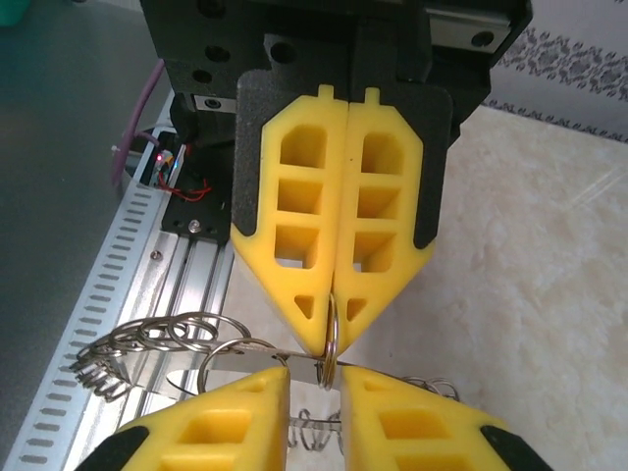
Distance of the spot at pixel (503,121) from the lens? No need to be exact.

629 mm

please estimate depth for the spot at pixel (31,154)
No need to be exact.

412 mm

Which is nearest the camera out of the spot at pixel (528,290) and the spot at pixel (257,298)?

The spot at pixel (257,298)

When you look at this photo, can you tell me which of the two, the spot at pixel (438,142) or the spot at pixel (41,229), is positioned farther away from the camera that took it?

The spot at pixel (41,229)

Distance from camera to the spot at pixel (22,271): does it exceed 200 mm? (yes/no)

Yes

